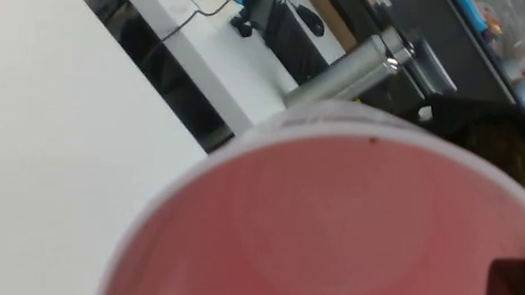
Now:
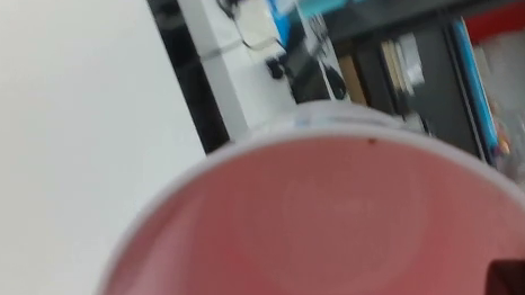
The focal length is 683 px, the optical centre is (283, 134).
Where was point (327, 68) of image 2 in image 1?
[297, 7]
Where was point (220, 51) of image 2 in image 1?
[179, 28]
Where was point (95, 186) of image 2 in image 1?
[86, 201]
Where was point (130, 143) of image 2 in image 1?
[110, 149]
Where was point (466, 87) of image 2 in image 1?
out of view
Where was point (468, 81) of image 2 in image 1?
out of view
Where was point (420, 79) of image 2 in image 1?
out of view
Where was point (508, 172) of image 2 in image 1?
[507, 52]
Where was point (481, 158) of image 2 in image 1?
[476, 47]
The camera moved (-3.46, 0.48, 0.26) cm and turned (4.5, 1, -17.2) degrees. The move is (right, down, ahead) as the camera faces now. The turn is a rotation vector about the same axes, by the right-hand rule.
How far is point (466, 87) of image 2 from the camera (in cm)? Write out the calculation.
Same point in image 1: out of view, so can't triangulate
Estimated depth ≈ 256.9 cm
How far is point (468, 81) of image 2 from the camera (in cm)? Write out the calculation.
Same point in image 1: out of view, so can't triangulate
Estimated depth ≈ 255.8 cm
